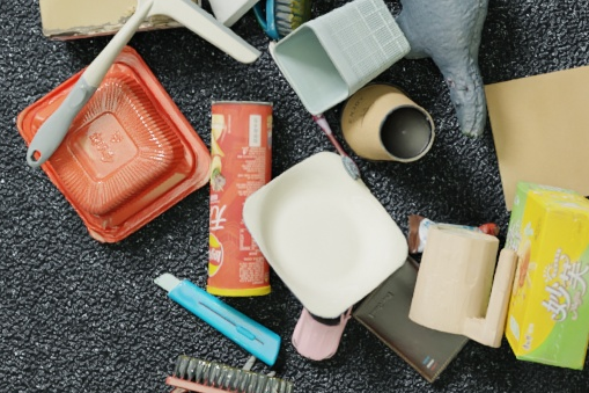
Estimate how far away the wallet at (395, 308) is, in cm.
122.0
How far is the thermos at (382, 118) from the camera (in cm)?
116.5
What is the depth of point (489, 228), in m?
1.205
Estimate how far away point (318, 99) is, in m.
1.204
